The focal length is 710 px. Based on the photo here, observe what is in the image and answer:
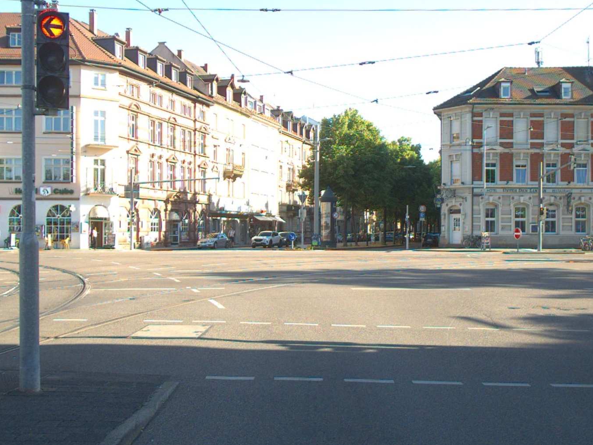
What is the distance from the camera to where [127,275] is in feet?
67.0

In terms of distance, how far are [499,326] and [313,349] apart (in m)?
3.72

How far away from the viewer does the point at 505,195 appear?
5731cm

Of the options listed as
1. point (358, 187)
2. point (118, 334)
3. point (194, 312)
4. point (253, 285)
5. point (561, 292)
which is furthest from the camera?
point (358, 187)

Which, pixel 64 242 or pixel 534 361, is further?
pixel 64 242

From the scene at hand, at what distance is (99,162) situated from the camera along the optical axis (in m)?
58.6

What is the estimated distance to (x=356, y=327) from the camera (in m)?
10.5

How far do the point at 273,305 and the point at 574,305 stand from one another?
5.91 meters

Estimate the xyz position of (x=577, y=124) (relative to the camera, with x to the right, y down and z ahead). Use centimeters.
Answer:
(2303, -768, 5747)

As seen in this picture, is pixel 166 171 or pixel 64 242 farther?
pixel 166 171

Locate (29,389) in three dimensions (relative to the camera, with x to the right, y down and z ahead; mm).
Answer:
(-2289, 1360, 6169)

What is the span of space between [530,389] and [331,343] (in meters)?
2.97

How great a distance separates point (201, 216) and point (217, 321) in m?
65.3

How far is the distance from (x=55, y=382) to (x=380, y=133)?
6526 cm

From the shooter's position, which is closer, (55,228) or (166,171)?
(55,228)

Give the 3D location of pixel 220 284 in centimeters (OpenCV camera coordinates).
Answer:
(-185, 144, 1736)

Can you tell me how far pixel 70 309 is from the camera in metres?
12.3

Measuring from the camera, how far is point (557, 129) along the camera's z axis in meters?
57.5

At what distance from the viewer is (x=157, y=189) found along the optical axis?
66.2 meters

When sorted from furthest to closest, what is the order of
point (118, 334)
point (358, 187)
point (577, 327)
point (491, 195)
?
1. point (358, 187)
2. point (491, 195)
3. point (577, 327)
4. point (118, 334)

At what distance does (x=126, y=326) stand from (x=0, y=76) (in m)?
54.4

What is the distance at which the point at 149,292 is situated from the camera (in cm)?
1534

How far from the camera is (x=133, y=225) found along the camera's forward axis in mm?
58276
